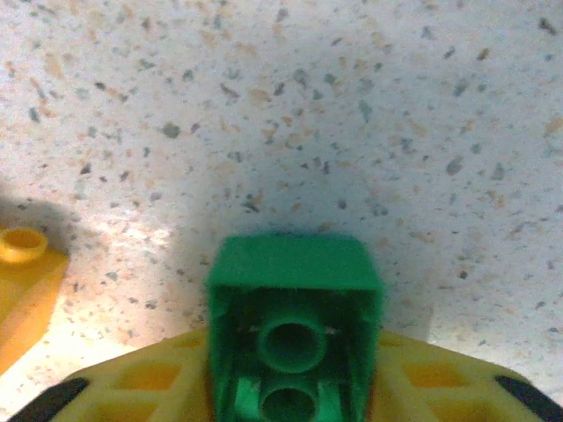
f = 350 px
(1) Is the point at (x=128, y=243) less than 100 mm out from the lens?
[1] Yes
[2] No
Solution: [1] Yes
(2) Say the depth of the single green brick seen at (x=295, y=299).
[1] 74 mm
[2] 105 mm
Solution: [1] 74 mm
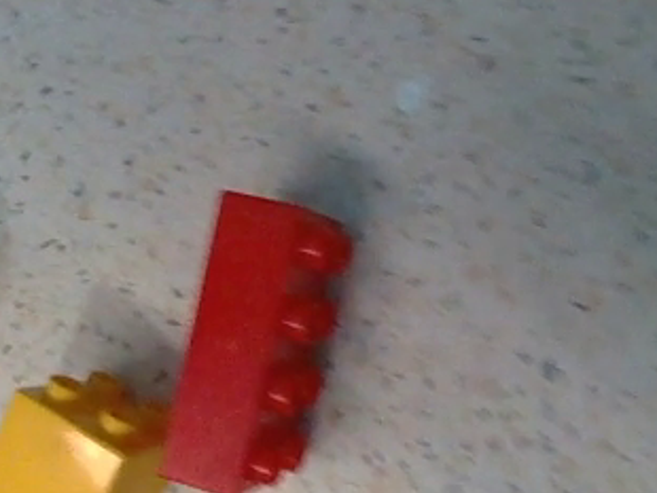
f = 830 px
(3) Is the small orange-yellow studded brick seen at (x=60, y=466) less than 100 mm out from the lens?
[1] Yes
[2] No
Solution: [2] No
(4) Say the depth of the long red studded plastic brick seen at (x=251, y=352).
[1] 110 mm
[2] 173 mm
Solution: [2] 173 mm
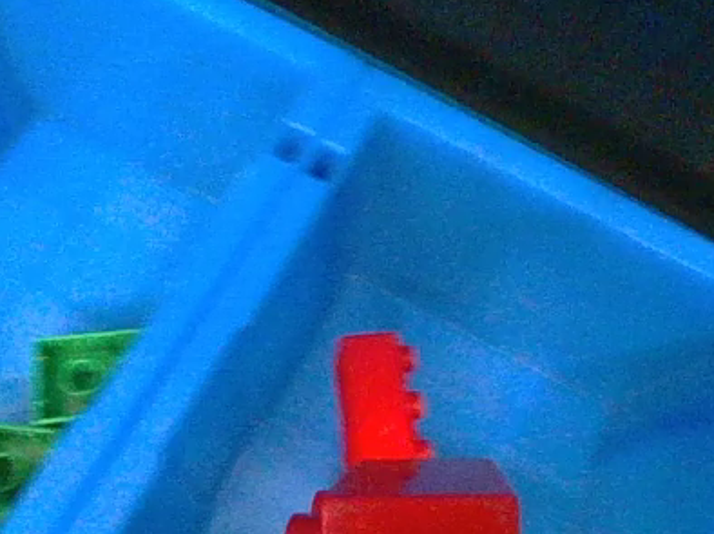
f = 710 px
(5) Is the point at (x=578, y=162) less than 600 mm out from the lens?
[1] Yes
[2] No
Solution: [1] Yes
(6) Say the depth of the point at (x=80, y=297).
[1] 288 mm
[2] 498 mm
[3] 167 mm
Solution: [1] 288 mm
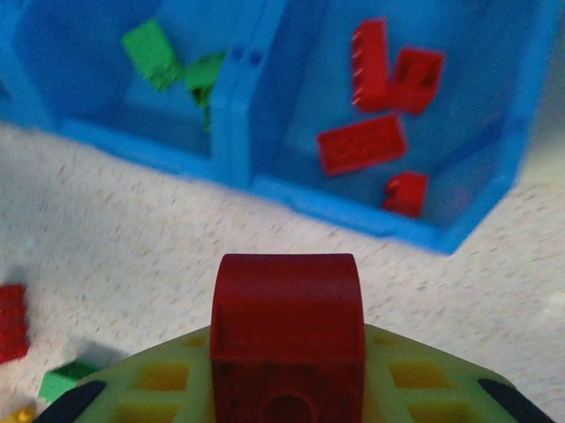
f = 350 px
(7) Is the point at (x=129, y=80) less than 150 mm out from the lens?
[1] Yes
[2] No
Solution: [2] No
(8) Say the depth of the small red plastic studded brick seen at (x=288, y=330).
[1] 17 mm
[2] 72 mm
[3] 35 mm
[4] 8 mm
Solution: [2] 72 mm
